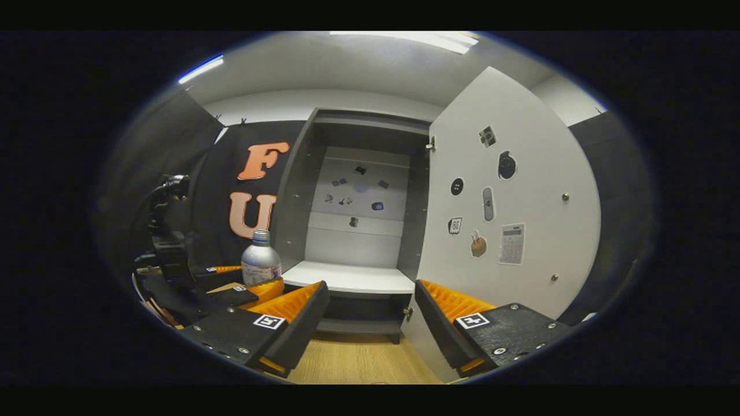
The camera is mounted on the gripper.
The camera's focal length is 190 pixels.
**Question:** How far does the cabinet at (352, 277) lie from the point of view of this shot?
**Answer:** Approximately 566mm.

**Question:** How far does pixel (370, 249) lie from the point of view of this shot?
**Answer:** Approximately 744mm.

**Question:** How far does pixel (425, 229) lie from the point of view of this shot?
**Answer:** Approximately 465mm.

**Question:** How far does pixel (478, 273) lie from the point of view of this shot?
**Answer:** Approximately 220mm.

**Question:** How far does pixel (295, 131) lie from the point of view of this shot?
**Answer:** Approximately 997mm.

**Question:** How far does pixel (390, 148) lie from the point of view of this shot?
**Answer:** Approximately 746mm.

